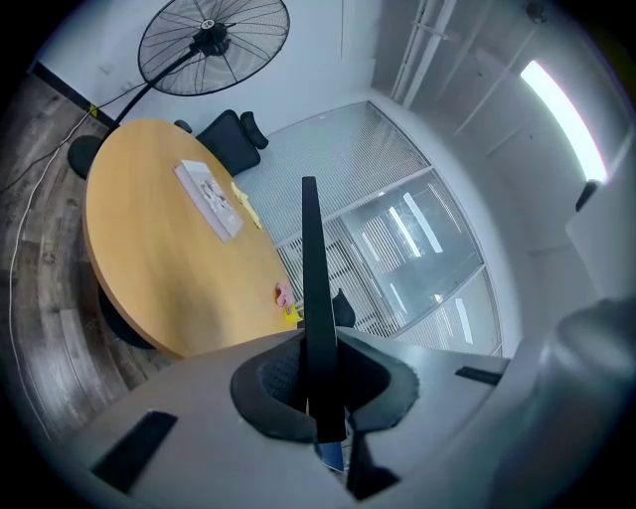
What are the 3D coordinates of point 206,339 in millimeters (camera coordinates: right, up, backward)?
(-194, -148, -201)

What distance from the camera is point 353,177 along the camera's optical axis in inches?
46.11

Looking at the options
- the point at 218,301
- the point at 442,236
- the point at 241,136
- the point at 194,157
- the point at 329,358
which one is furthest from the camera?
the point at 442,236

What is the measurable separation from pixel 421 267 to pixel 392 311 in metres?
0.437

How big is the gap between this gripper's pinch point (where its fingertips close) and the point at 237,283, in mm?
373

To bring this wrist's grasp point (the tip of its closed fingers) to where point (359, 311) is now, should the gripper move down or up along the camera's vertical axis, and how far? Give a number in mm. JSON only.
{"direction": "down", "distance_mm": 392}

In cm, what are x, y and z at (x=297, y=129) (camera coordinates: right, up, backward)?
(-21.4, 124.7, -124.8)

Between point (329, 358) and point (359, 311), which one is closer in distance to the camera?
point (329, 358)

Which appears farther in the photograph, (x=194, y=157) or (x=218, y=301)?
(x=194, y=157)

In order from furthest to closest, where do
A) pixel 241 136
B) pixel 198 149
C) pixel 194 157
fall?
1. pixel 241 136
2. pixel 198 149
3. pixel 194 157

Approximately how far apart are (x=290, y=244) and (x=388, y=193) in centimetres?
92.2

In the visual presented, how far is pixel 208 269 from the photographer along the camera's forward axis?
0.301m

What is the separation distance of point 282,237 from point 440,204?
4.774 feet

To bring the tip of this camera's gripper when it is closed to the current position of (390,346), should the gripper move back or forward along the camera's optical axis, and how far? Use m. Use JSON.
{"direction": "back", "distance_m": 0.041}

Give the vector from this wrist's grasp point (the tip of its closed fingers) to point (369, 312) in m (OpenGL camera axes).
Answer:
(0.379, -0.403, -0.970)

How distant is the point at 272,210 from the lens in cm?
115.8

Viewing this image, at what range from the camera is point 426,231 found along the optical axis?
3.682ft

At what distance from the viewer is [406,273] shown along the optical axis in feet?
3.599

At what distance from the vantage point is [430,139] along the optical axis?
46.92 inches

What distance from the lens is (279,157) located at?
3.980 feet

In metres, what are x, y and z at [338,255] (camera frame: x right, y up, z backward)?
(0.148, -0.018, -1.135)

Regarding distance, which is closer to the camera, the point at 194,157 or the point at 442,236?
the point at 194,157

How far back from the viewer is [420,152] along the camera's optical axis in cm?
117.0

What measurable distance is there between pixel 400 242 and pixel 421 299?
51.2cm

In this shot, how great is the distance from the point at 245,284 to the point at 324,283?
0.420 meters

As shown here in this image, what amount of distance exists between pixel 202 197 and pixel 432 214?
1574mm

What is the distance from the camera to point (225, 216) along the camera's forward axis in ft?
1.405
